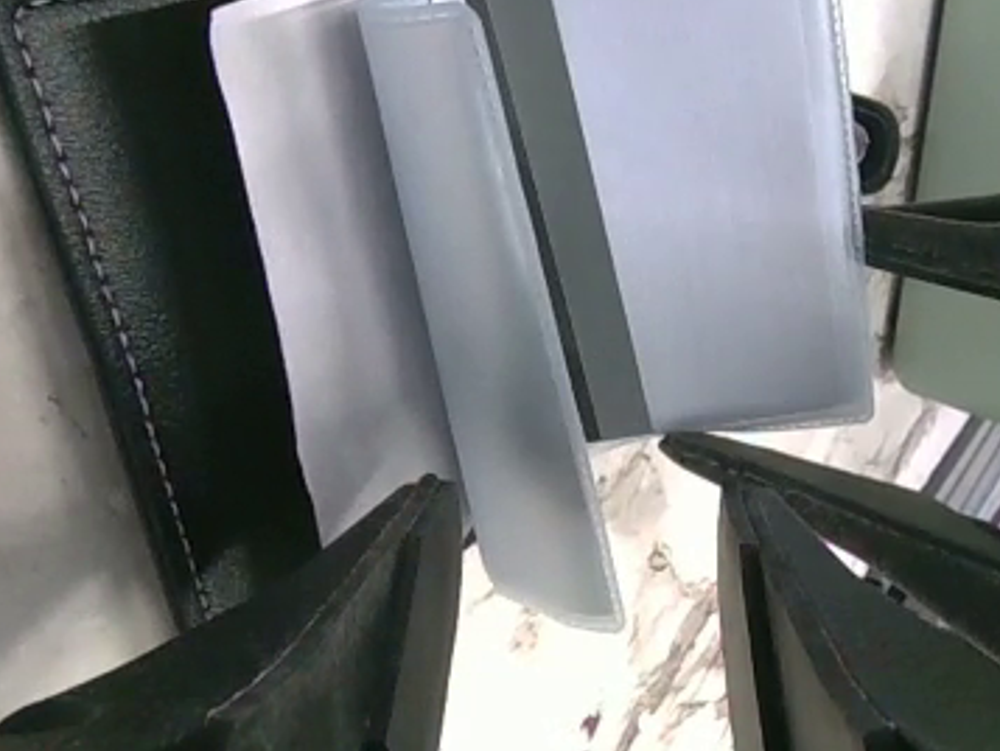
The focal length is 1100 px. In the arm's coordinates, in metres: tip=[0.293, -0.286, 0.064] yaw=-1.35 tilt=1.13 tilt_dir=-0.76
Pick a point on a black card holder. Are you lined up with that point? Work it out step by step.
Black card holder: at (96, 43)
Spot straight below the gripper: (358, 450)
Gap right in the picture ≈ -0.032 m
Gap up in the picture ≈ 0.062 m
Picture right, in the arm's axes = (cos(yaw), sin(yaw)) = (cos(-1.35), sin(-1.35)) = (0.219, -0.976)
Picture up, in the arm's axes = (-sin(yaw), cos(yaw)) = (0.976, 0.219)
Move = gap right × picture right + gap up × picture up = -0.032 × (0.219, -0.976) + 0.062 × (0.976, 0.219) = (0.054, 0.045) m
Goal = tip + move = (0.293, -0.286) + (0.054, 0.045) = (0.347, -0.241) m
Length of the move = √(0.054² + 0.045²) = 0.070 m
Lined up (within 0.02 m)? 0.070 ≥ 0.02, so no
